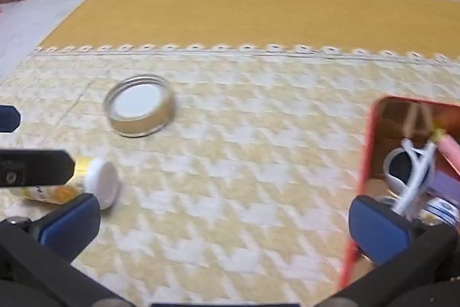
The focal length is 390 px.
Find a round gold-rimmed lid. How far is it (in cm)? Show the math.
Position in the image: (138, 106)
Opposite edges: (107, 119), (172, 92)
Apparent size = √((172 - 107)² + (119 - 92)²) = 70 px
Physical size ≈ 7.3 cm
Depth = focal length × physical size / apparent size = 390 × 7.3 / 70 = 40.7 cm
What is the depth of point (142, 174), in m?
0.350
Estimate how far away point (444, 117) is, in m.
0.284
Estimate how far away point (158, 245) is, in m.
0.291
